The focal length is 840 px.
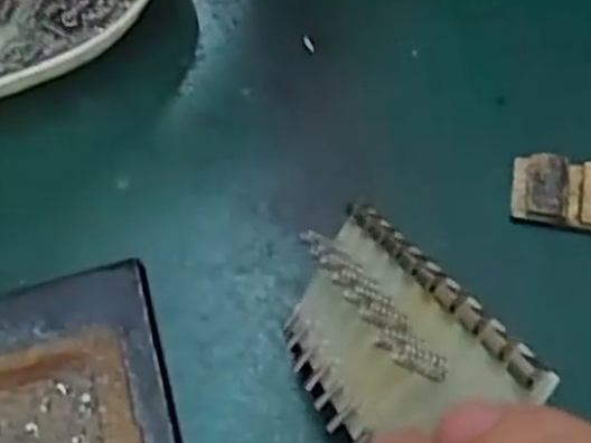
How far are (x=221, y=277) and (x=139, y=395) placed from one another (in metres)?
0.039

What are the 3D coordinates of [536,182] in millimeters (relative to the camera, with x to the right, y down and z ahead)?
(60, -10, 211)

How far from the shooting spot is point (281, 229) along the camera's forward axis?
21.6cm

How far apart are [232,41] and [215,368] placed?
10.0 centimetres

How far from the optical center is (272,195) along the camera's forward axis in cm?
22.1

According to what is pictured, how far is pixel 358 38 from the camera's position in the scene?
244mm

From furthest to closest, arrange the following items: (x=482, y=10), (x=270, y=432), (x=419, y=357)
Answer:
1. (x=482, y=10)
2. (x=270, y=432)
3. (x=419, y=357)

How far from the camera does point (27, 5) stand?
25.2 cm

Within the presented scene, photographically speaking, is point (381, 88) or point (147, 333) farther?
point (381, 88)

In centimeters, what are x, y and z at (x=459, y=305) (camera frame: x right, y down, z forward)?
(2.6, 1.3, 13.4)

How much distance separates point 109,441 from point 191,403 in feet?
0.074

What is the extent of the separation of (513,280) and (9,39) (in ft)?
0.525

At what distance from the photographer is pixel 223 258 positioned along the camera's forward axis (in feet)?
0.698

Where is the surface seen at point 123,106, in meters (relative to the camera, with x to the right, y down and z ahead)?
(-0.049, -0.033, 0.240)

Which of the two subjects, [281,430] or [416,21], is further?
[416,21]

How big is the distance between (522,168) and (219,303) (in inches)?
3.31

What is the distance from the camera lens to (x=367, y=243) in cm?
17.0

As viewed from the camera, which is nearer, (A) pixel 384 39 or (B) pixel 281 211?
(B) pixel 281 211

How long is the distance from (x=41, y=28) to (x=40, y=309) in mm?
92

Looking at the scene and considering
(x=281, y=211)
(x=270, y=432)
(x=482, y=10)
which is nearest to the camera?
(x=270, y=432)

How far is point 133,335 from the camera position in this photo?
192mm

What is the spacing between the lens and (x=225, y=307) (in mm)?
207

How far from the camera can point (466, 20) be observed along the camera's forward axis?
0.242 metres
